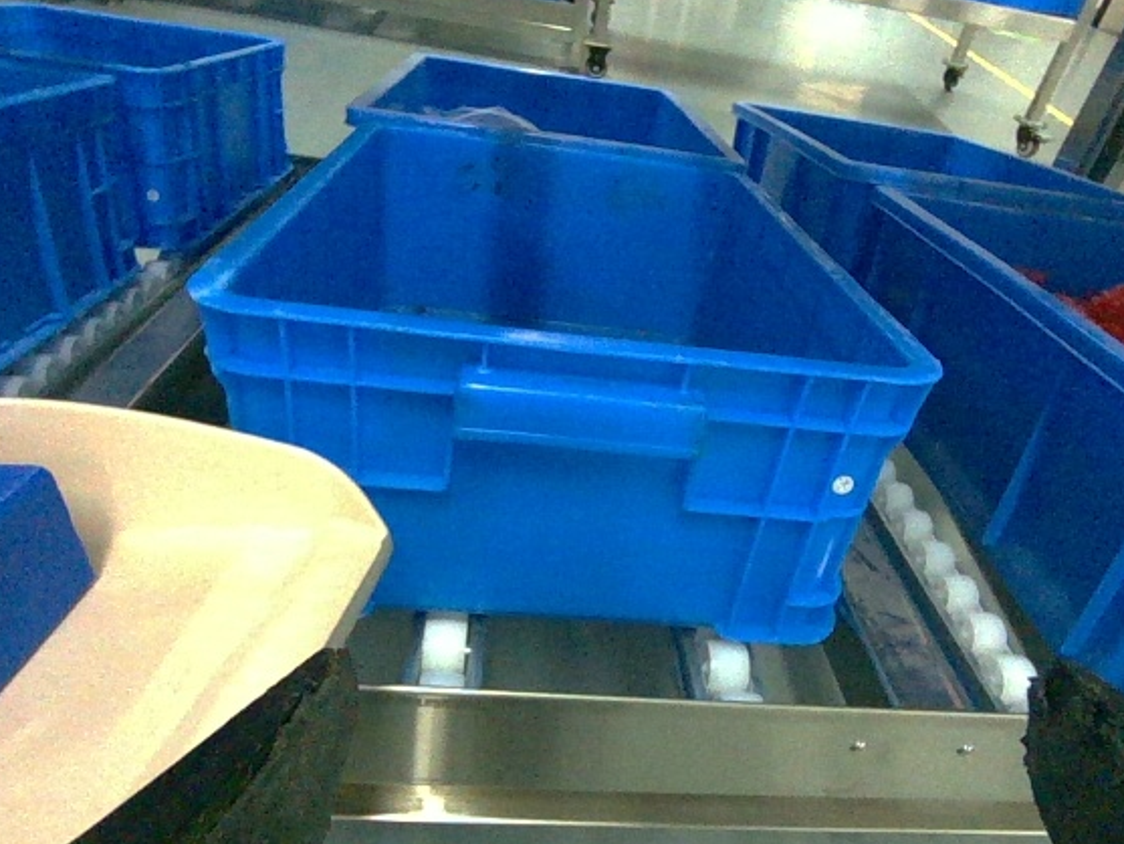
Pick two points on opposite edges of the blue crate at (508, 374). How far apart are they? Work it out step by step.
Real span ≈ 30.0 cm
Edges: (209, 346), (914, 413)
Apparent span = sqrt((914 - 209)^2 + (413 - 346)^2) = 708 px
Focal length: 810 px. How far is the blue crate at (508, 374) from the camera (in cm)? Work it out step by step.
Depth = focal length * real span / apparent span = 810 * 30.0 / 708 = 34.3 cm
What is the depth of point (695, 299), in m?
0.759
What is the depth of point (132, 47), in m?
0.970
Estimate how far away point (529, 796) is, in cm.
38.0
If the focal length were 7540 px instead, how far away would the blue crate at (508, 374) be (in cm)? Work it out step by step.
Depth = focal length * real span / apparent span = 7540 * 30.0 / 708 = 319.5 cm
